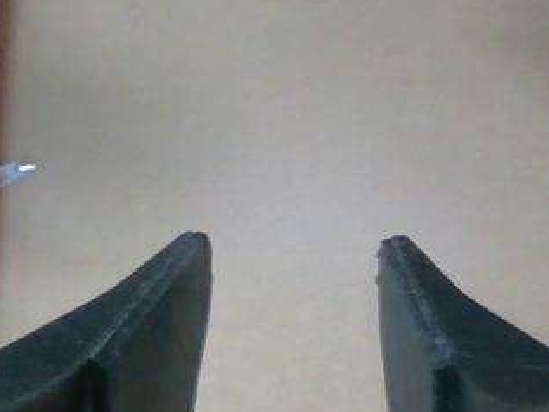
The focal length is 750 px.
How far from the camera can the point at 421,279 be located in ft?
0.372

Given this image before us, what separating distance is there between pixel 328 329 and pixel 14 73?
175mm

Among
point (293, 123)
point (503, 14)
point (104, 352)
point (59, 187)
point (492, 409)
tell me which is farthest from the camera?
point (59, 187)

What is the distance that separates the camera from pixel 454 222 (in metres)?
0.250

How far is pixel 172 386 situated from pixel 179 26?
195 millimetres

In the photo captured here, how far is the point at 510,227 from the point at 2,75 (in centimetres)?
22.3

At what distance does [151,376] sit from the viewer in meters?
0.104

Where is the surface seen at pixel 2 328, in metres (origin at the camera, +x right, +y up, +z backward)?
(-0.124, -0.055, -0.358)

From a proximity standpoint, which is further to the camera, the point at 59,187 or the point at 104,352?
the point at 59,187

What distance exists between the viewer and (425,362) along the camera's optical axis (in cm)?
8.6

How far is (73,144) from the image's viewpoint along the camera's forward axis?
1.063 ft

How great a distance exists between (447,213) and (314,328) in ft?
0.234

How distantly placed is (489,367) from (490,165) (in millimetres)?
170

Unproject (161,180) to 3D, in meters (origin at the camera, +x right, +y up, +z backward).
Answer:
(-0.045, 0.010, -0.306)

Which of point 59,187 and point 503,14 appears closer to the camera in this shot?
point 503,14

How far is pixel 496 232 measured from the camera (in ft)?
0.802

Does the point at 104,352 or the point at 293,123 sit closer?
the point at 104,352

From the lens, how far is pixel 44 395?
0.237ft

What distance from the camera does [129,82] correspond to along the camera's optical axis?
302mm

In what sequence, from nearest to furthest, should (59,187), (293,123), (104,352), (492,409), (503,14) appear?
(492,409)
(104,352)
(503,14)
(293,123)
(59,187)

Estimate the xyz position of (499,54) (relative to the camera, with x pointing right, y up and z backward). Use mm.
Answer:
(71, 48, -229)

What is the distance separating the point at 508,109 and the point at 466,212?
0.037 m

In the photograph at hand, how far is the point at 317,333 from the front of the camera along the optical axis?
0.288m
